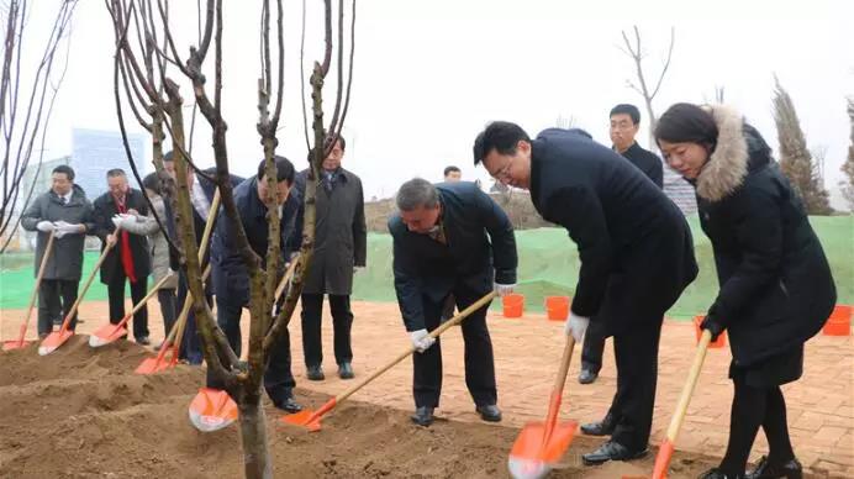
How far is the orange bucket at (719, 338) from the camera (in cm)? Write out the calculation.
Endpoints: (693, 319), (725, 345)
True size ≈ 34.0 cm
Apparent size = sqrt((725 - 693)^2 + (345 - 319)^2) = 41 px
Focal length ≈ 720 px
Depth = focal length * true size / apparent size = 720 * 34.0 / 41 = 597.1 cm
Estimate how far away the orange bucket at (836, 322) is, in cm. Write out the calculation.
Endpoints: (822, 329), (851, 329)
True size ≈ 25.1 cm
Apparent size = 851 - 822 = 29 px
Depth = focal length * true size / apparent size = 720 * 25.1 / 29 = 623.2 cm
